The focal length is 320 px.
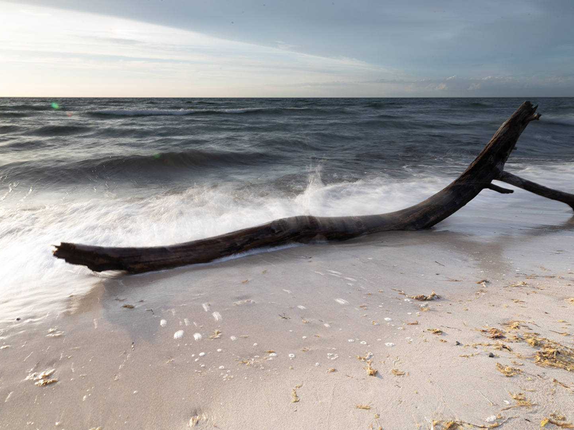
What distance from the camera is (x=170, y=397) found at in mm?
1413

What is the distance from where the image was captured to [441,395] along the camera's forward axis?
1.28m

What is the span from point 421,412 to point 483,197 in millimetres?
5089

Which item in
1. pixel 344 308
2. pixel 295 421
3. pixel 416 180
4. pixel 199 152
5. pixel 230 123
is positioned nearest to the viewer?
pixel 295 421

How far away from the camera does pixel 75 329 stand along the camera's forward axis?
197 cm

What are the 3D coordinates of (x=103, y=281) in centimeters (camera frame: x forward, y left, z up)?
(258, 146, -53)

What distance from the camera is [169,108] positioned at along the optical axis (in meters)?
30.8

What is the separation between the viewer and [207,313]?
2055mm

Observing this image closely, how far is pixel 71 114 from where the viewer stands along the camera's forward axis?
21879mm

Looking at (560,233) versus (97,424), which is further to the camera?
(560,233)

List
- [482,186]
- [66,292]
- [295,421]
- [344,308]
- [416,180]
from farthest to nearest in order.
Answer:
1. [416,180]
2. [482,186]
3. [66,292]
4. [344,308]
5. [295,421]

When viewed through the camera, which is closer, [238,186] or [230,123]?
[238,186]

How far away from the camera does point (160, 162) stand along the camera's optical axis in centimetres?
829

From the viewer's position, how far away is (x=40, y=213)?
14.2ft

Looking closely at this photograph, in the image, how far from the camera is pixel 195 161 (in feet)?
28.2

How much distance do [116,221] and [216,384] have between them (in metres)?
3.20

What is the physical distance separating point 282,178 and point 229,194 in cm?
171

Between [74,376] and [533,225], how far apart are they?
471cm

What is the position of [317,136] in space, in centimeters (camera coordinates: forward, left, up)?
(1311, -127, 322)

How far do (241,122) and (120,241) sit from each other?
15427 mm

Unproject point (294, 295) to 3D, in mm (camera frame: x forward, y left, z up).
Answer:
(2259, -53, -567)

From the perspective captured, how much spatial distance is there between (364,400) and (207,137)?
12.4 meters

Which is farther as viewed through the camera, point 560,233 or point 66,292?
point 560,233
